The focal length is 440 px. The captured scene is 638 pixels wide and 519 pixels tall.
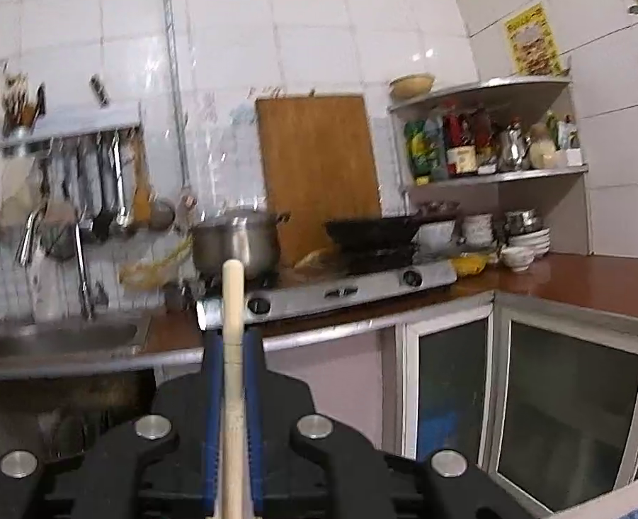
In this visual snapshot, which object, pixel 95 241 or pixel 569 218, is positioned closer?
pixel 95 241

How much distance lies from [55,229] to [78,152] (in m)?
0.271

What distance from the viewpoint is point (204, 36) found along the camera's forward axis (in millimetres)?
1403

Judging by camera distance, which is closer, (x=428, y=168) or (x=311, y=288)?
(x=311, y=288)

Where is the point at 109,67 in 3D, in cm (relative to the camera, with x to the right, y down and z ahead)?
(-71.9, -67.9, 130.0)

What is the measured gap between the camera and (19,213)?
44.21 inches

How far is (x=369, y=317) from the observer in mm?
1044

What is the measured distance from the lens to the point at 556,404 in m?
0.970

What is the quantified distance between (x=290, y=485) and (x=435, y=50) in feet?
6.526

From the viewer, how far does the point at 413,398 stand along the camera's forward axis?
3.609ft

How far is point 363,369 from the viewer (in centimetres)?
110.8

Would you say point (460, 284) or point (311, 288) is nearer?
point (311, 288)

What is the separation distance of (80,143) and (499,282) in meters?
1.398

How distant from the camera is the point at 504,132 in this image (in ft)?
4.580

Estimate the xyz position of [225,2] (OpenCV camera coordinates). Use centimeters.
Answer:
(-31.7, -97.1, 141.8)

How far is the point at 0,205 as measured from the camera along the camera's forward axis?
1.069 m

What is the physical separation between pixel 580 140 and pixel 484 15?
0.735 metres

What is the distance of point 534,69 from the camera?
147.5 centimetres

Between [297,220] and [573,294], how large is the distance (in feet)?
3.116

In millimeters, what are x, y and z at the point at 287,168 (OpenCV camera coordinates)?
(-109, -320, 1514)

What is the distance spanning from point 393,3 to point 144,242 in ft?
4.708
